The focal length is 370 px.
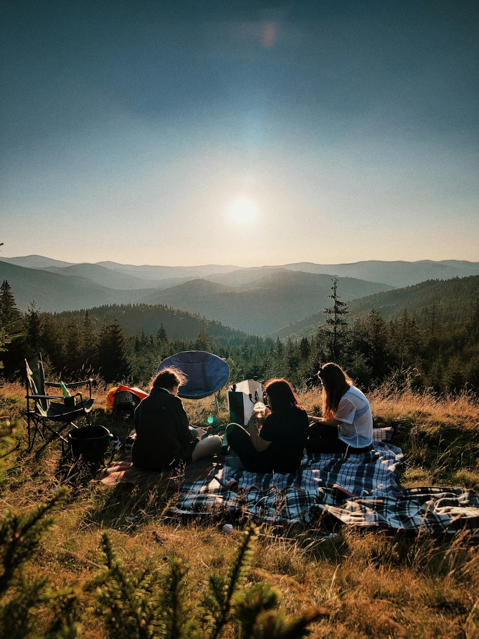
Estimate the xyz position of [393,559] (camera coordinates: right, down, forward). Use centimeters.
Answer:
(102, 158, 245)

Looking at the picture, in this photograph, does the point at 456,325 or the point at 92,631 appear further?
the point at 456,325

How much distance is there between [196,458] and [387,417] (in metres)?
2.81

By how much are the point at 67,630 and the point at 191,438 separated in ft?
13.8

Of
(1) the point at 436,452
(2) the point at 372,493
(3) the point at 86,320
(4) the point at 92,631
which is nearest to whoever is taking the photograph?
(4) the point at 92,631

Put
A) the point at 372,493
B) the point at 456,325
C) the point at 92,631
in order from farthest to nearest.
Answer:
the point at 456,325
the point at 372,493
the point at 92,631

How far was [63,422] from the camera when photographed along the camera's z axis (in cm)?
539

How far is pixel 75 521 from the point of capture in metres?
2.88

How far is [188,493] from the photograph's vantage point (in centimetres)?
370

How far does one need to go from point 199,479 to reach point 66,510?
58.3 inches

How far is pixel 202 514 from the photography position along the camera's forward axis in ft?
10.5

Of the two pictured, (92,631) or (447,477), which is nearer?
(92,631)

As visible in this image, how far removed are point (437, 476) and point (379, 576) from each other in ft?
7.50

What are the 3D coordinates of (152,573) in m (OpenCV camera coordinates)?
(-0.32, 0.93, 1.36)

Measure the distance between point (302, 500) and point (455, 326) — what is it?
6840cm

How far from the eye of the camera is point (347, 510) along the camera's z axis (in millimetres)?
3129

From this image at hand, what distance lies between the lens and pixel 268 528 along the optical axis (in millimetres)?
2736

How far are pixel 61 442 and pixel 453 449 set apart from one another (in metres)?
5.00

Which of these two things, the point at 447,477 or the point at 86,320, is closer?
the point at 447,477

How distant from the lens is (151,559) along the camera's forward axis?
6.98ft

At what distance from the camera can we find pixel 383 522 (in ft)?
9.36

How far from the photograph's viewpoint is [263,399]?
5641mm

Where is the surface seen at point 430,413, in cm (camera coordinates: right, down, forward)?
(281, 138, 546)
